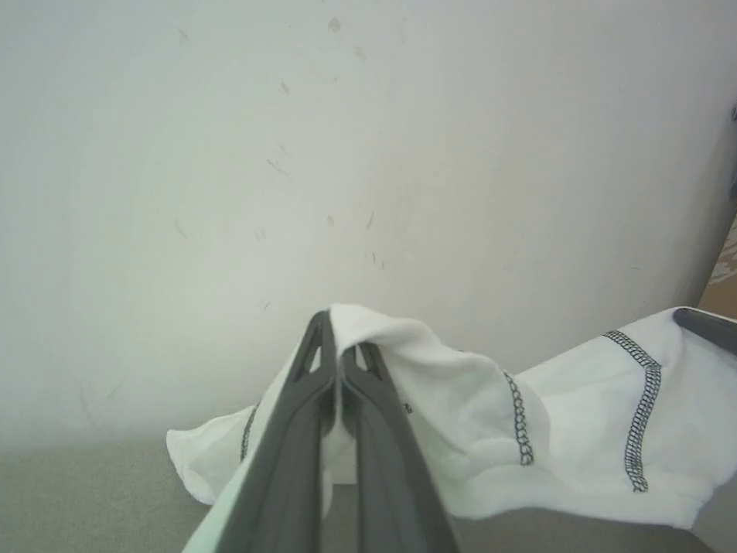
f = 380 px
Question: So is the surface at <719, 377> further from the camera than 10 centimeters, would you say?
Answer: Yep.

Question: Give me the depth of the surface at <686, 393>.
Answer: Depth: 21.8 centimeters.

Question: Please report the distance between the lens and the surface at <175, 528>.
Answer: It's about 31.1 centimeters away.

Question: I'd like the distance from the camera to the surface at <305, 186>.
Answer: I'd say 50.9 centimeters.

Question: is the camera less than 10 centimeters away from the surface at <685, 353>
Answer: Nope.

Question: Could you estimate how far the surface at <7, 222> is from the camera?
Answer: Its depth is about 38.7 centimeters.

